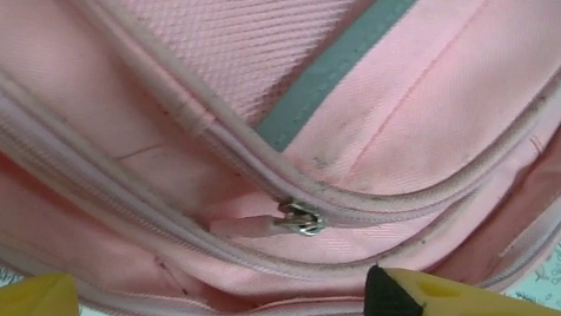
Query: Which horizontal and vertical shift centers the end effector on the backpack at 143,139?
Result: 2.0 centimeters to the left and 1.8 centimeters up
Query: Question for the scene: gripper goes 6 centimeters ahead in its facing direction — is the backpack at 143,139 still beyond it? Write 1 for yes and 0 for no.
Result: 0
